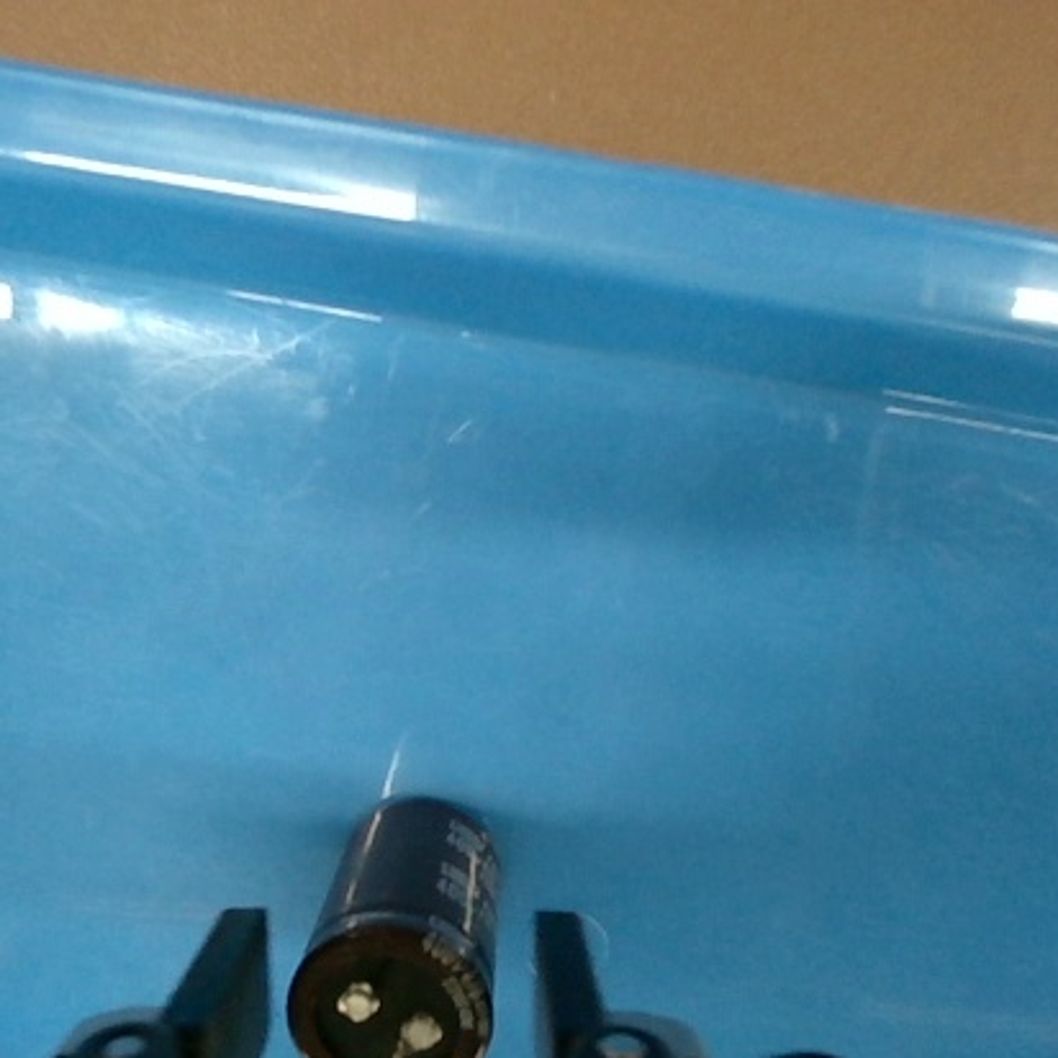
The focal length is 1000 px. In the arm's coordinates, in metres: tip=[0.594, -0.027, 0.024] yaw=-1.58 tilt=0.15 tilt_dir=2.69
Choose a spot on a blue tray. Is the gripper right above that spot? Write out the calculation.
Blue tray: pixel (712, 283)
Spot straight below the gripper: (397, 1003)
Offset right in the picture ~ 0.046 m
Offset up in the picture ~ 0.111 m
Picture right, in the arm's axes = (cos(yaw), sin(yaw)) = (cos(-1.58), sin(-1.58)) = (-0.009, -1.000)
Picture up, in the arm's axes = (-sin(yaw), cos(yaw)) = (1.000, -0.009)
Move = offset right * picture right + offset up * picture up = 0.046 * (-0.009, -1.000) + 0.111 * (1.000, -0.009) = (0.111, -0.047) m
Goal = tip + move = (0.594, -0.027) + (0.111, -0.047) = (0.705, -0.074) m
Length of the move = sqrt(0.111**2 + (-0.047)**2) = 0.121 m
Lined up (within 0.02 m)? 0.121 >= 0.02, so no
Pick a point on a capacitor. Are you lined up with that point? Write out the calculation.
Capacitor: pixel (399, 956)
Spot straight below the gripper: (397, 1003)
Offset right in the picture ~ 0.003 m
Offset up in the picture ~ 0.022 m
Picture right, in the arm's axes = (cos(yaw), sin(yaw)) = (cos(-1.58), sin(-1.58)) = (-0.009, -1.000)
Picture up, in the arm's axes = (-sin(yaw), cos(yaw)) = (1.000, -0.009)
Move = offset right * picture right + offset up * picture up = 0.003 * (-0.009, -1.000) + 0.022 * (1.000, -0.009) = (0.022, -0.003) m
Goal = tip + move = (0.594, -0.027) + (0.022, -0.003) = (0.616, -0.030) m
Length of the move = sqrt(0.022**2 + (-0.003)**2) = 0.022 m
Lined up (within 0.02 m)? 0.022 >= 0.02, so no
